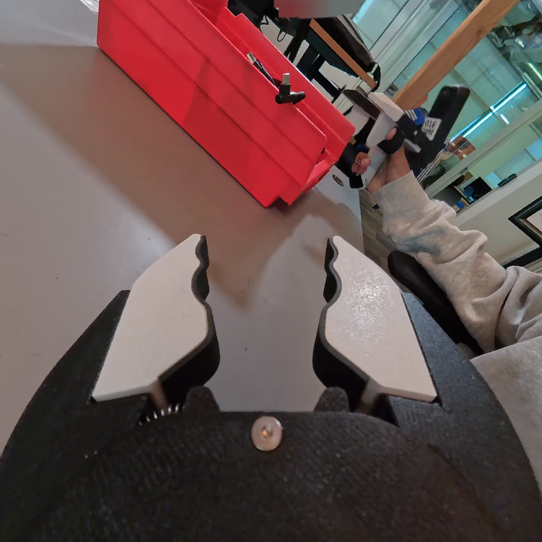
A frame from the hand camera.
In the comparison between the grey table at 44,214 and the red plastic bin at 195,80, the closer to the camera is the grey table.
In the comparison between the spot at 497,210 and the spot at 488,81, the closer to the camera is the spot at 497,210.
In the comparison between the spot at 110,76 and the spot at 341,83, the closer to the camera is the spot at 110,76.
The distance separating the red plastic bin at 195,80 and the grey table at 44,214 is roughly 0.2 metres.
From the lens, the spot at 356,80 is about 3.8 metres away.
